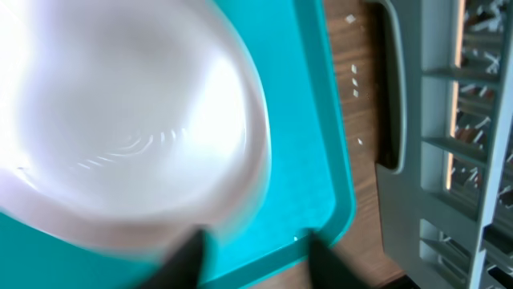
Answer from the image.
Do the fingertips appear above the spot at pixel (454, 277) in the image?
yes

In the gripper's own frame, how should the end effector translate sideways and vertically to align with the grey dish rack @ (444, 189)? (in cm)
15.2cm right / 5.2cm down

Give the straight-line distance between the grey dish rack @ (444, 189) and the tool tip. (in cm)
19.0cm

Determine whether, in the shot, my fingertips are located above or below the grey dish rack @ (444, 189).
below

